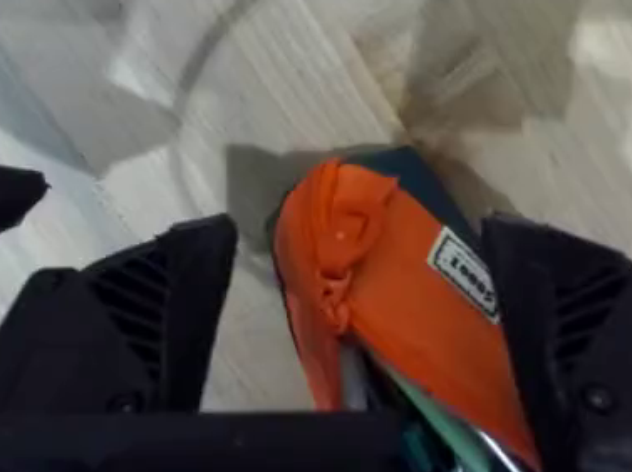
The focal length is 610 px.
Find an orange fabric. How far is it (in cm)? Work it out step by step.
Position in the image: (367, 292)
Endpoints: (301, 352), (470, 303)
Span in pixels = sqrt((470 - 301)^2 + (352 - 303)^2) = 176 px
Physical span ≈ 6.3 cm
Depth = focal length * physical span / span in pixels = 610 * 6.3 / 176 = 21.8 cm
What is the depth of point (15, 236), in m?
0.304
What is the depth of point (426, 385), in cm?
20.2
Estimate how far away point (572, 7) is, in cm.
23.5
